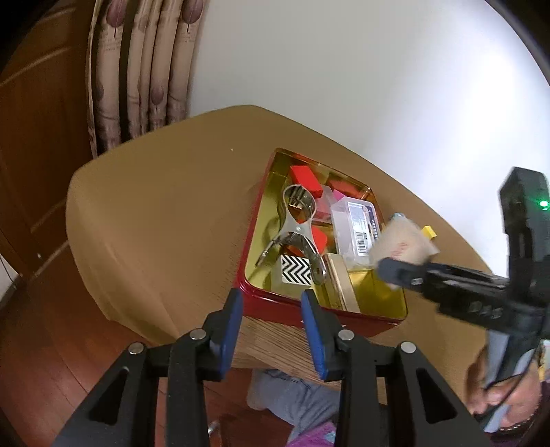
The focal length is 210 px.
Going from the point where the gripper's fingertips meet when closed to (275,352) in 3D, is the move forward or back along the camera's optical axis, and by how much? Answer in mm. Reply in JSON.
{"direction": "forward", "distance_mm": 62}

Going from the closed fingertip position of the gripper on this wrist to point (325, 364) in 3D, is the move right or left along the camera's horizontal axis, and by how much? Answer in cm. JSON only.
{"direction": "right", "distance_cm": 1.9}

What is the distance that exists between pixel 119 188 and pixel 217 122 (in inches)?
11.83

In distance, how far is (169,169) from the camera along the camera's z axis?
0.295 metres

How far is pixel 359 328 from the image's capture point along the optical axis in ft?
0.609

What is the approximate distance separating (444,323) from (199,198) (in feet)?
1.598

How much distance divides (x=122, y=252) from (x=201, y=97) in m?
0.779

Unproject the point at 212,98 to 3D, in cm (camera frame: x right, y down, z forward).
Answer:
(-24.6, -55.6, 67.7)

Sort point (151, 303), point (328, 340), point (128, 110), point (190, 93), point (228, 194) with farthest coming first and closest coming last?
point (190, 93)
point (128, 110)
point (228, 194)
point (151, 303)
point (328, 340)

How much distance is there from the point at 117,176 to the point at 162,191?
0.090m

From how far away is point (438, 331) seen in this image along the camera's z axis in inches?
10.30

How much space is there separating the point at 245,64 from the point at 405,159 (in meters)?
0.625

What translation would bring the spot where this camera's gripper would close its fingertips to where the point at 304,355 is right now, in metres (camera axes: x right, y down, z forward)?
(0.033, 0.091, 0.067)

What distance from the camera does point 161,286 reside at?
0.200m

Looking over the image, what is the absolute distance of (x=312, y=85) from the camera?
0.517 m

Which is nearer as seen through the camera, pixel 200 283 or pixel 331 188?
pixel 200 283

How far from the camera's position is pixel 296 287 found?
195 millimetres

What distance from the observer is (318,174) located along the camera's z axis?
1.125ft

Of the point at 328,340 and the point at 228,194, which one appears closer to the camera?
the point at 328,340

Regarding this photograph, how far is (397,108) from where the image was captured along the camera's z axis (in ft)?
1.464

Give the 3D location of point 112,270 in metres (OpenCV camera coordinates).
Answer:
(-0.211, 0.043, 0.212)

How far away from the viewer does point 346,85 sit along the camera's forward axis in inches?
18.72

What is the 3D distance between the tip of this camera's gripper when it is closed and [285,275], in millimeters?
68

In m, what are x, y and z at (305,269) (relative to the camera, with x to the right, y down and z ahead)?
(0.032, 0.032, 0.208)

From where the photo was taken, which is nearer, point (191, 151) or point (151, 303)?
point (151, 303)

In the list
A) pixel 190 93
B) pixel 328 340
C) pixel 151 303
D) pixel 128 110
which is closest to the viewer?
pixel 328 340

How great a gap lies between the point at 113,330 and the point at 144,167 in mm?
741
